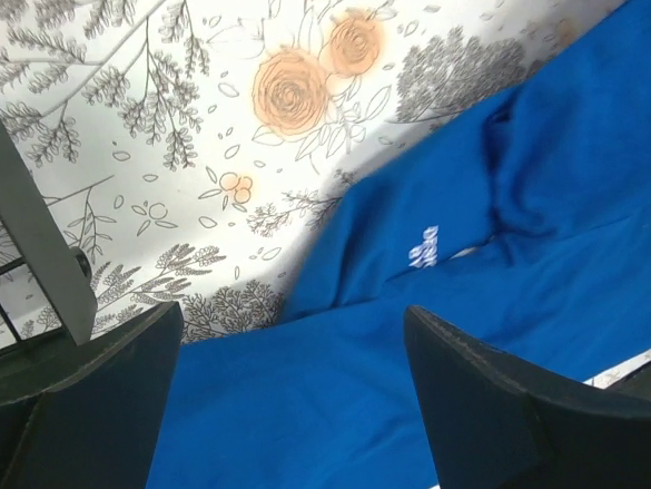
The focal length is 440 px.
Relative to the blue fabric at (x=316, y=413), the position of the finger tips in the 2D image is higher.
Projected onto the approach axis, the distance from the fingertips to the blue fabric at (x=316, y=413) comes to 0.017 metres.
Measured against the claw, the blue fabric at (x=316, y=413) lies right.
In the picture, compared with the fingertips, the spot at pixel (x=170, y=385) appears lower.
